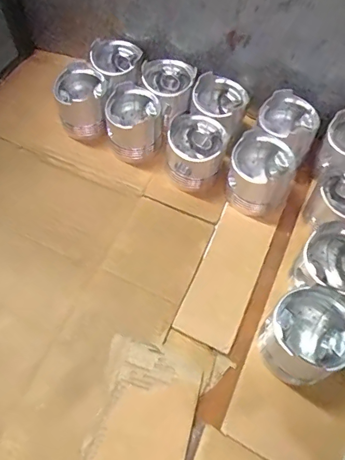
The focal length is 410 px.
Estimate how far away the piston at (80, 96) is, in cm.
67.3
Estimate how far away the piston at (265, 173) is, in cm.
58.5
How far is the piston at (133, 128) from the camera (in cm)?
64.5
